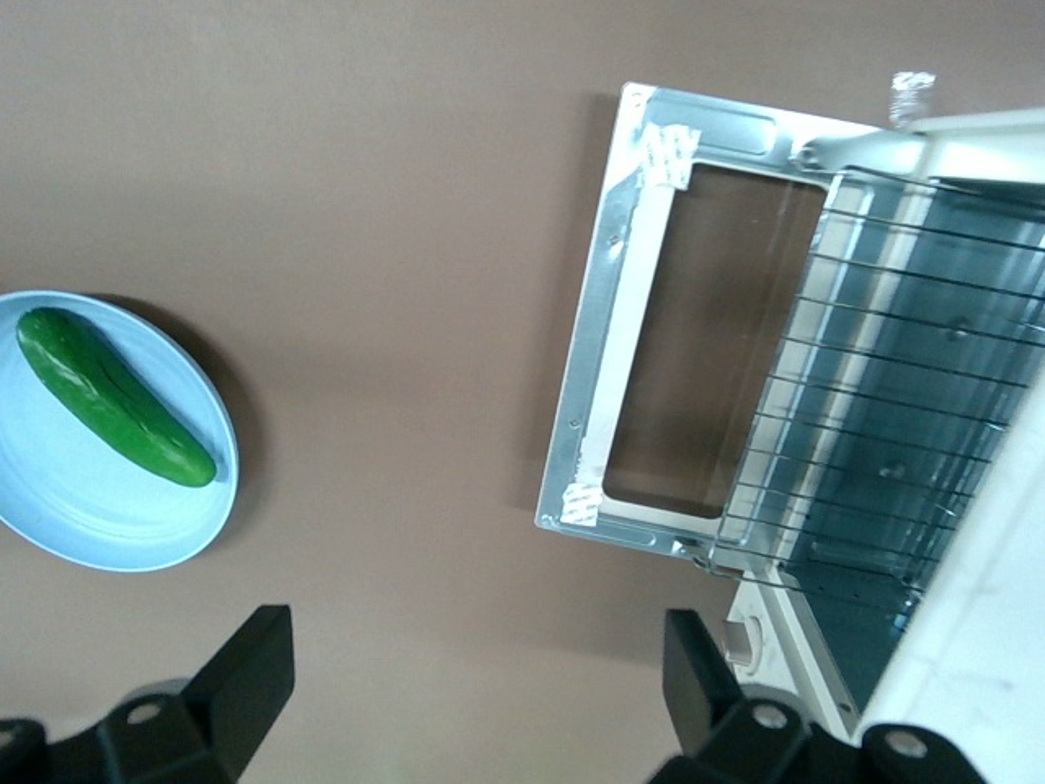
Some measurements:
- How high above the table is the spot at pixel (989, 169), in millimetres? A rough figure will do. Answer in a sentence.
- It's 114 mm up.
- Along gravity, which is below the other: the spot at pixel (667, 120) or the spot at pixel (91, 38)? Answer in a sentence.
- It's the spot at pixel (91, 38).
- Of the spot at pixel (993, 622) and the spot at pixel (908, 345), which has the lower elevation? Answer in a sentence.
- The spot at pixel (908, 345) is lower.
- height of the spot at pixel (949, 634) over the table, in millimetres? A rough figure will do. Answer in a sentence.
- Its height is 211 mm.
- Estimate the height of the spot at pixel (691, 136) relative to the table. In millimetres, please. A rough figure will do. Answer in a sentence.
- Its height is 38 mm.
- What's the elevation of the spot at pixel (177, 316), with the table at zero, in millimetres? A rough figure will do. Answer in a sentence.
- Its height is 0 mm.
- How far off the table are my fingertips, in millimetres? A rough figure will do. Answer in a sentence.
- I'd estimate 294 mm.
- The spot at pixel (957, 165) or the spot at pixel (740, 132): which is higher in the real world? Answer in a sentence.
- The spot at pixel (957, 165) is higher.
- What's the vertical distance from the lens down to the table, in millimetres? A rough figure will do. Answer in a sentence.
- It's 418 mm up.
